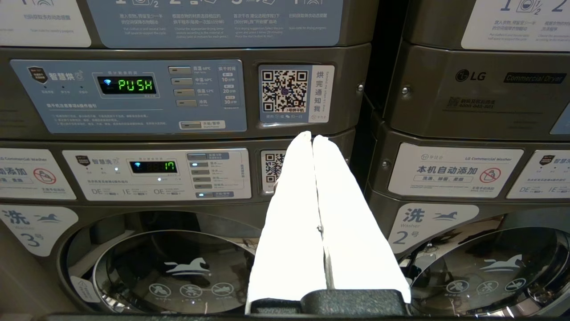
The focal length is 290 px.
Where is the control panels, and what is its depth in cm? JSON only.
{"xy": [129, 96], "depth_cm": 38.1}
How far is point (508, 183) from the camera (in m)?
0.497
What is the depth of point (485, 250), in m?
0.647
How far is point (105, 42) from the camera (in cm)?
34.0
